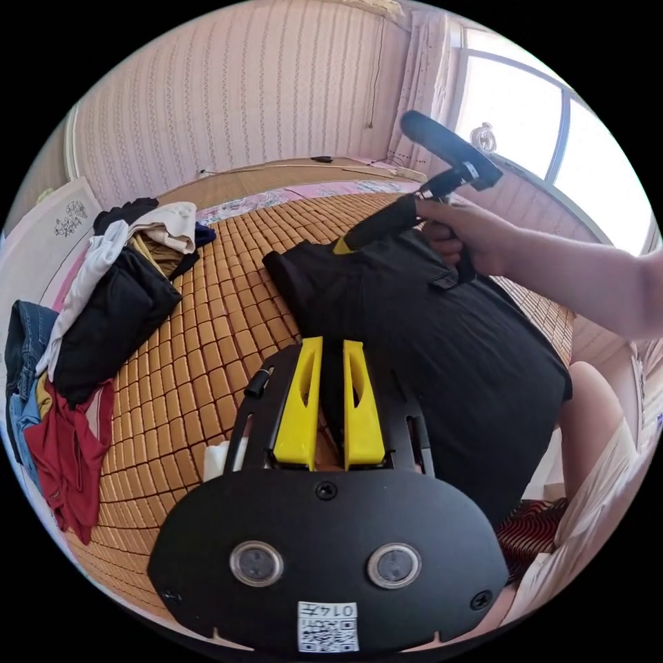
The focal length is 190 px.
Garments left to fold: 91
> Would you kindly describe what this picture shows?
A fisheye view from a gripper with yellow jaws shows a black garment spread on a brown tiled mat, with a pile of clothes to the left and a person's hand holding another gripper near a bright window.
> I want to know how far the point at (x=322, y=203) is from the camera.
The camera is 0.592 meters from the point at (x=322, y=203).
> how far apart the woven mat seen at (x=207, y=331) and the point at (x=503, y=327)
0.571 meters or so.
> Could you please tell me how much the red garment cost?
I'm afraid the photo can't tell me what the red garment cost.
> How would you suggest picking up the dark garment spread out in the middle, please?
Grip it gently by the edges.
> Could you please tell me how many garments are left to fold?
91 garments.
